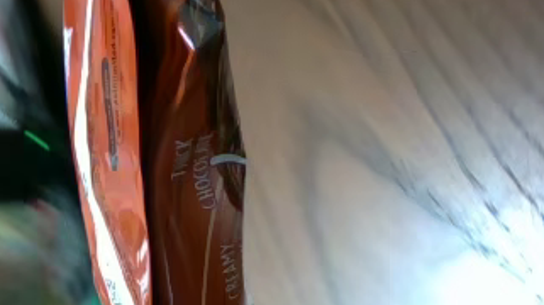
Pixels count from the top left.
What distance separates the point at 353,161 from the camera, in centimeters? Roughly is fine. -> 22 cm.
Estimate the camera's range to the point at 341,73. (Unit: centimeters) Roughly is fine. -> Somewhere near 22 cm.
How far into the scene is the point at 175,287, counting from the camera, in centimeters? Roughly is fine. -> About 7 cm from the camera.
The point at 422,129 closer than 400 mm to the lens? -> yep
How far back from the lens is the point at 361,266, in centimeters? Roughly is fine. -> I'd estimate 21 cm.
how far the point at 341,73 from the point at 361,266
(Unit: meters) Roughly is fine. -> Close to 0.07 m.
